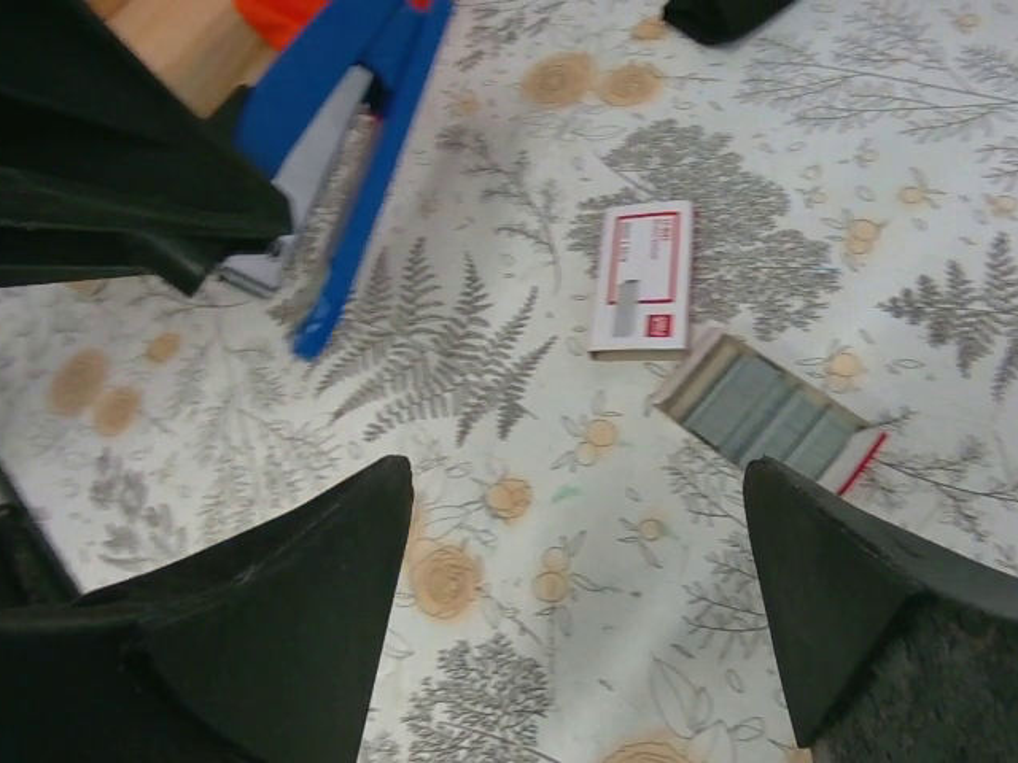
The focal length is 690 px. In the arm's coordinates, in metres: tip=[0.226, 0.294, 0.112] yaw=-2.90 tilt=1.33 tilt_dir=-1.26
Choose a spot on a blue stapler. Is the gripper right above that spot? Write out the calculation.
Blue stapler: at (352, 70)
Going straight down, the gripper lands at: (666, 568)
Error right in the picture ≈ -0.081 m
Error up in the picture ≈ 0.155 m
Picture right, in the arm's axes = (cos(yaw), sin(yaw)) = (cos(-2.90), sin(-2.90)) = (-0.971, -0.239)
Picture up, in the arm's axes = (-sin(yaw), cos(yaw)) = (0.239, -0.971)
Move = error right * picture right + error up * picture up = -0.081 * (-0.971, -0.239) + 0.155 * (0.239, -0.971) = (0.116, -0.131) m
New position = tip + move = (0.226, 0.294) + (0.116, -0.131) = (0.342, 0.163) m
Length of the move = sqrt(0.116^2 + (-0.131)^2) = 0.175 m
Lined up (within 0.02 m)? 0.175 >= 0.02, so no
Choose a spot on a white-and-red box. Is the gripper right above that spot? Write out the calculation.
White-and-red box: at (641, 298)
Going straight down, the gripper lands at: (666, 568)
Error right in the picture ≈ -0.001 m
Error up in the picture ≈ 0.104 m
Picture right, in the arm's axes = (cos(yaw), sin(yaw)) = (cos(-2.90), sin(-2.90)) = (-0.971, -0.239)
Picture up, in the arm's axes = (-sin(yaw), cos(yaw)) = (0.239, -0.971)
Move = error right * picture right + error up * picture up = -0.001 * (-0.971, -0.239) + 0.104 * (0.239, -0.971) = (0.026, -0.101) m
New position = tip + move = (0.226, 0.294) + (0.026, -0.101) = (0.252, 0.193) m
Length of the move = sqrt(0.026^2 + (-0.101)^2) = 0.104 m
Lined up (within 0.02 m)? 0.104 >= 0.02, so no
